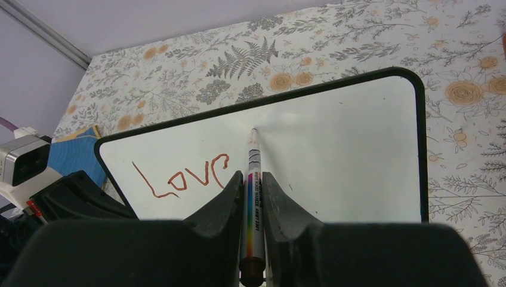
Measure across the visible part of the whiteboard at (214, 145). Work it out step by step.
Real size ≈ 29.6 cm
Endpoints: (96, 145), (425, 145)
Size in pixels = 425 - 96 = 329 px
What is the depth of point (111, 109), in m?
0.608
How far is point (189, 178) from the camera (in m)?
0.255
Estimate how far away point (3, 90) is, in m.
0.601
